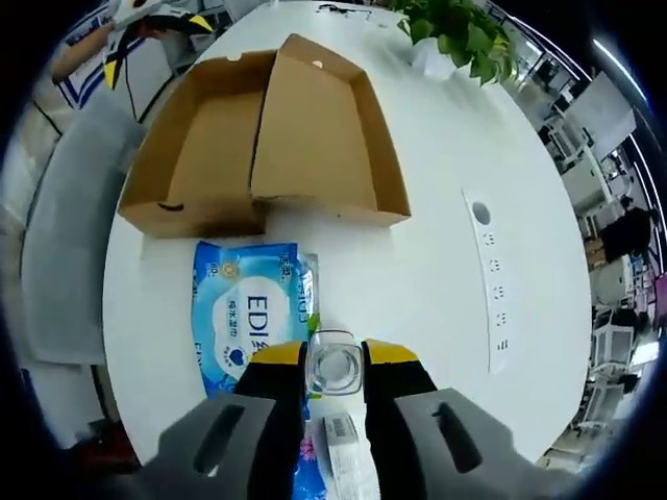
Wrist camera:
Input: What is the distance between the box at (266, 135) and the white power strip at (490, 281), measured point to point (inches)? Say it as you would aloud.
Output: Thirteen inches
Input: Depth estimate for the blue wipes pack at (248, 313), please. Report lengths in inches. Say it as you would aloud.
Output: Seven inches
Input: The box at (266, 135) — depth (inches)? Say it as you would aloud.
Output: Seven inches
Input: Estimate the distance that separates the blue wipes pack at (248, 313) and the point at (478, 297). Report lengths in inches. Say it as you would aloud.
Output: Eleven inches
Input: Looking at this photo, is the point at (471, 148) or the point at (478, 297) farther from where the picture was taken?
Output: The point at (471, 148)
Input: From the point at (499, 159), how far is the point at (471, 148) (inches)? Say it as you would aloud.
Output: Four inches
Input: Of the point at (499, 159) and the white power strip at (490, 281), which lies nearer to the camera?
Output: The white power strip at (490, 281)
